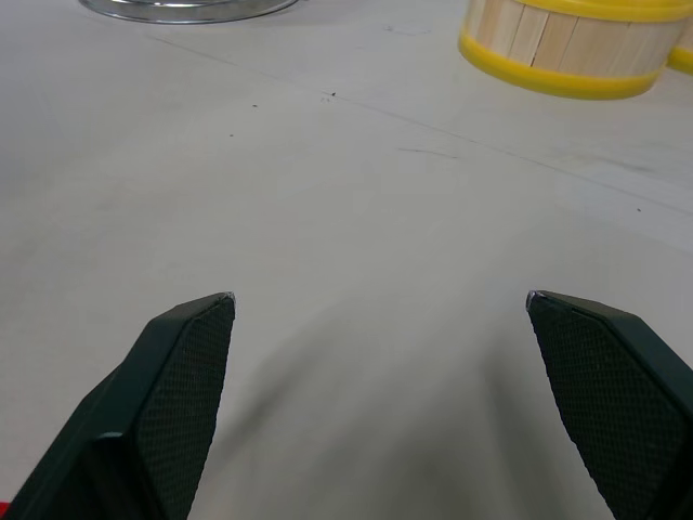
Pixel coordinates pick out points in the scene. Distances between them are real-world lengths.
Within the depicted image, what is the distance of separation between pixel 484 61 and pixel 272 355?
11.10 inches

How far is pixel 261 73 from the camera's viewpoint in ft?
0.955

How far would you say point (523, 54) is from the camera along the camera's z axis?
29.4 cm

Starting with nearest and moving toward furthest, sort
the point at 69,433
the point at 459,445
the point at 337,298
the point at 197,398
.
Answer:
the point at 69,433, the point at 197,398, the point at 459,445, the point at 337,298

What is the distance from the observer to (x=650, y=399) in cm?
6.2

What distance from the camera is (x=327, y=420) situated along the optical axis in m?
0.120

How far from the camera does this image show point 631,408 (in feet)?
0.217

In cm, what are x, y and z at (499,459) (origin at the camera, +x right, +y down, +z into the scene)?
(4.1, 5.2, 11.0)

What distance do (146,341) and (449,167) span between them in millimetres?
181

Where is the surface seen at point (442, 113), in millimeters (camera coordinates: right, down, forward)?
(62, -89, 259)

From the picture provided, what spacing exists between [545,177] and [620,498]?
17.7 cm

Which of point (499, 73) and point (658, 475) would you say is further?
point (499, 73)

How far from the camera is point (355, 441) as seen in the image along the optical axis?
0.382ft

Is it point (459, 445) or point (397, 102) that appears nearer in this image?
point (459, 445)

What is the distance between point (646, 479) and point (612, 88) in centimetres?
31.8

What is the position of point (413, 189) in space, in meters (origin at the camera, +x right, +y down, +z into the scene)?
(0.034, -0.033, 0.202)

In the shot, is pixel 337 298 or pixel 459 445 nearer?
pixel 459 445

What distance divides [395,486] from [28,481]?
82 mm

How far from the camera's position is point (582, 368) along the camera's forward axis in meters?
0.080

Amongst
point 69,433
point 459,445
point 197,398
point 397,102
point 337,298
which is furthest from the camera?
point 397,102

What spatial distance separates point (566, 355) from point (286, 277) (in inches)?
3.88

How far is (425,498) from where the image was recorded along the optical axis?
105mm

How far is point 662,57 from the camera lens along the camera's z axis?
0.308m
